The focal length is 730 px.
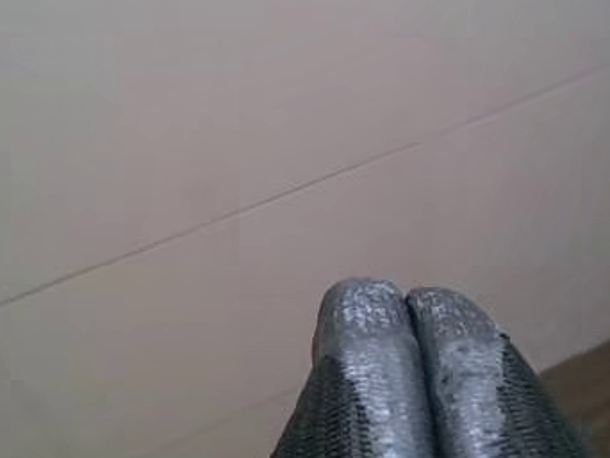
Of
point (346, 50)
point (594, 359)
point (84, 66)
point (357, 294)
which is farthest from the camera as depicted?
point (594, 359)

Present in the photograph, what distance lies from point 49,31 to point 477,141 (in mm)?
338

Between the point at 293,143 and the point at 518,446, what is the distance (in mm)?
473

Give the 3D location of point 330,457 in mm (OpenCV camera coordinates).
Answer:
(2, 19, 60)

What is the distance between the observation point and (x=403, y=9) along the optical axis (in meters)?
0.490

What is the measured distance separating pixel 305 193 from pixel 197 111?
11.6 cm

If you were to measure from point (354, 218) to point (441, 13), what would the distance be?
178mm

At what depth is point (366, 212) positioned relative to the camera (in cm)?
59.4

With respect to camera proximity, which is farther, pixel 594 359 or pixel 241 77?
pixel 594 359

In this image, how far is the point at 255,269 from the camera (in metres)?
0.586

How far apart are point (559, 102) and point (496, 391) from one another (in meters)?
0.584

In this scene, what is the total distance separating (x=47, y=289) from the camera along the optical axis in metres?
0.525

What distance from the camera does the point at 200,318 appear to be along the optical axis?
0.595m

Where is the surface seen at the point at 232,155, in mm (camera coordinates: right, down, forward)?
(-50, -51, 513)

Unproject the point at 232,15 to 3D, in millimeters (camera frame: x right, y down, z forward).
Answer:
(-44, -131, 449)

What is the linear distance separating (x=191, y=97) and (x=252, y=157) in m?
0.067

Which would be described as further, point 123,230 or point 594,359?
point 594,359

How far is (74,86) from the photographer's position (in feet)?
1.446

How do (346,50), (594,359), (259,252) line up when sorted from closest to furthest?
(346,50) < (259,252) < (594,359)

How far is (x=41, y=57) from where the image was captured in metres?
0.424

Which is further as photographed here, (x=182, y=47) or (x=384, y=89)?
(x=384, y=89)

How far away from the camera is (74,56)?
0.430 meters

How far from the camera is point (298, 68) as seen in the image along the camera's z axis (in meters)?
0.488
